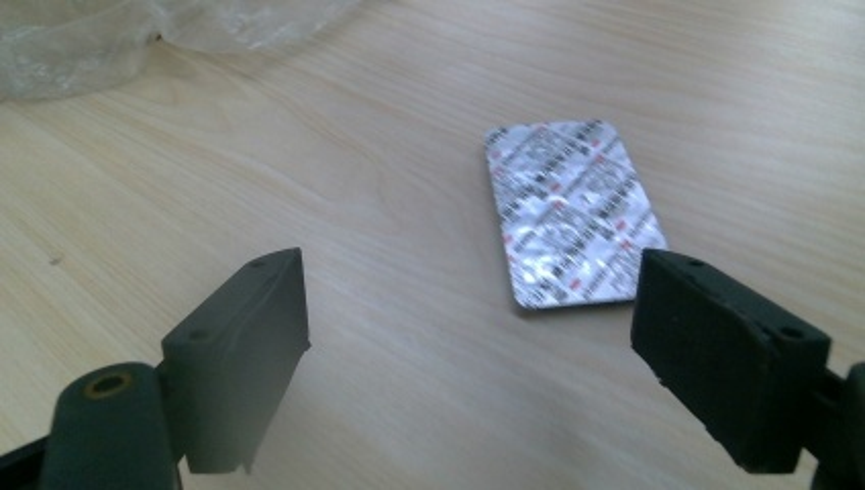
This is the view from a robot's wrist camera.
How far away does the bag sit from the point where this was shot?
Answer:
229 millimetres
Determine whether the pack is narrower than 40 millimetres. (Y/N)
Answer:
N
